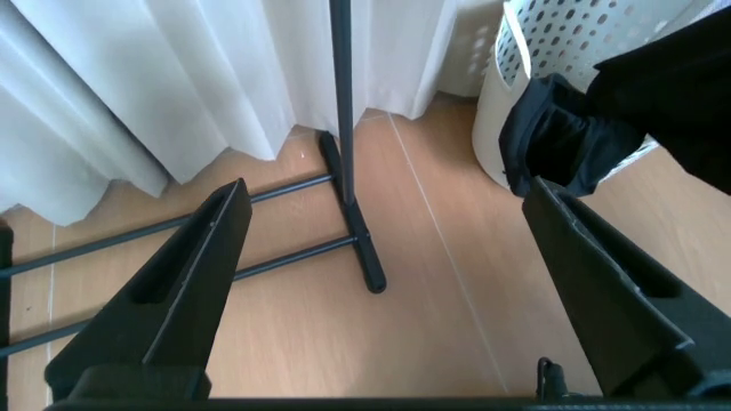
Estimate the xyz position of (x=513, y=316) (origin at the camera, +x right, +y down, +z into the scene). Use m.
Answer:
(0.306, 0.233, 0.764)

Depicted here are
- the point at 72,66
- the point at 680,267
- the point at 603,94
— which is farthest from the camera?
the point at 680,267

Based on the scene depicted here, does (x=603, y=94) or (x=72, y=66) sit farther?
(x=603, y=94)

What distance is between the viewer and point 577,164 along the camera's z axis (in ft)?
1.894

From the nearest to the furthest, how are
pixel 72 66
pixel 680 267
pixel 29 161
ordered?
pixel 72 66 → pixel 29 161 → pixel 680 267

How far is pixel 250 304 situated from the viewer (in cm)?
76.2

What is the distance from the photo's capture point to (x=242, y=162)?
2.932 feet

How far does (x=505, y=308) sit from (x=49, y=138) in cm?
92.5

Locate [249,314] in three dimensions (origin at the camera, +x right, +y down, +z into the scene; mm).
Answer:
(-228, 224, 753)

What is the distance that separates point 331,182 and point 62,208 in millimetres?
556

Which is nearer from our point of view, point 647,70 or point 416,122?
point 647,70

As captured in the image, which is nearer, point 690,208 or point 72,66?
point 72,66

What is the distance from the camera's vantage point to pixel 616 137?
1.849ft

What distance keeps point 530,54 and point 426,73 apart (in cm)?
27.5

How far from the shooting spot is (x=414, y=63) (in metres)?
0.780

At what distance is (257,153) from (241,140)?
47 mm

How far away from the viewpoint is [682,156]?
0.584 m

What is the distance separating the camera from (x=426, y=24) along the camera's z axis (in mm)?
692

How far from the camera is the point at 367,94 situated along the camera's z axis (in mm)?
905

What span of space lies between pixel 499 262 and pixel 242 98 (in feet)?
2.019

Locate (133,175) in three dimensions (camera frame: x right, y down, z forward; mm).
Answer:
(-458, -55, 746)

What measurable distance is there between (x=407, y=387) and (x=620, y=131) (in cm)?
56.4

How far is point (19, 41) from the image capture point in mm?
472
